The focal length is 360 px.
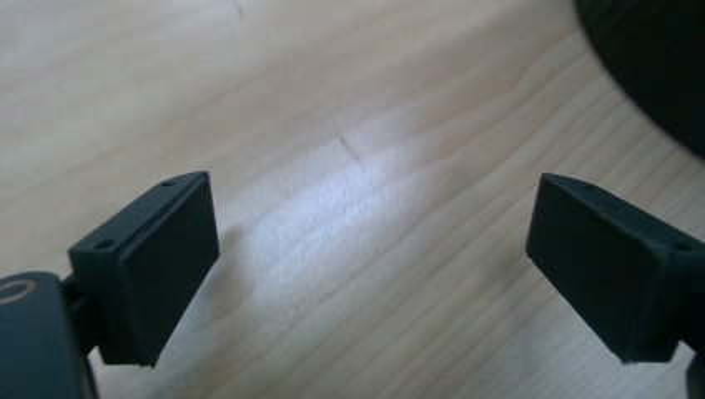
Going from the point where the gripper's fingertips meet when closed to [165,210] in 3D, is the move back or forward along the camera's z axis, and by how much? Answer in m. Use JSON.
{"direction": "back", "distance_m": 0.033}

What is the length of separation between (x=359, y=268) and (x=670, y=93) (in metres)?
0.14

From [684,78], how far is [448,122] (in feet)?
0.28

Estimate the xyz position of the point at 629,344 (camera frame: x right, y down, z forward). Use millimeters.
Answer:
(54, 28, 70)

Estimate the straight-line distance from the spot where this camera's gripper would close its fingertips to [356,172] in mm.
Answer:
19

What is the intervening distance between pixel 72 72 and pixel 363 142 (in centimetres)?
10.6

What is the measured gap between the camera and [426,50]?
149 millimetres

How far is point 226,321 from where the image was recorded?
10.4 cm

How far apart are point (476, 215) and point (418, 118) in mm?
42

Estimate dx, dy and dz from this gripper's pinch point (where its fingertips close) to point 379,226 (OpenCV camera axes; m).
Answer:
(0.004, 0.014, 0.012)

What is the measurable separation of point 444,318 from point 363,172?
0.179ft

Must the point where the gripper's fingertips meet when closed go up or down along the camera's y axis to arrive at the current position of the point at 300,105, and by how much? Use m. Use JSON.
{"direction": "up", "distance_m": 0.030}

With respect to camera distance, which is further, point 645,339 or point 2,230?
point 2,230

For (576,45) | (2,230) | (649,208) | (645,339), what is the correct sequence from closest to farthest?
(645,339), (2,230), (649,208), (576,45)

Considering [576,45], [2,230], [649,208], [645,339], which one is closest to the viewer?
[645,339]

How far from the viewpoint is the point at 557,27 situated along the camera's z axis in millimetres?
162

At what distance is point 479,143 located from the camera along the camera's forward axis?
0.14 meters

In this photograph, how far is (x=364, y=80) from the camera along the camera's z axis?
0.14 m

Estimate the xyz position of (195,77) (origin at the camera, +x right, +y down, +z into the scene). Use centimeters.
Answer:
(-5.8, -4.5, 13.2)

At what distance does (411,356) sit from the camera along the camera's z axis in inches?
4.19

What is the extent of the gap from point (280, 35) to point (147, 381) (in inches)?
4.97

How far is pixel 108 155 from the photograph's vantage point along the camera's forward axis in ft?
0.39

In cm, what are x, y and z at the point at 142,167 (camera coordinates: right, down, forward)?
(-6.9, -1.1, 11.8)

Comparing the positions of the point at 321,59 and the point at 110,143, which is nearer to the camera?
the point at 110,143

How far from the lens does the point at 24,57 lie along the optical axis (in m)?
0.13

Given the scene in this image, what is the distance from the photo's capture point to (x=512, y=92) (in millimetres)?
146

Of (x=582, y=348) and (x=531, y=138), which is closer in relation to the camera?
(x=582, y=348)
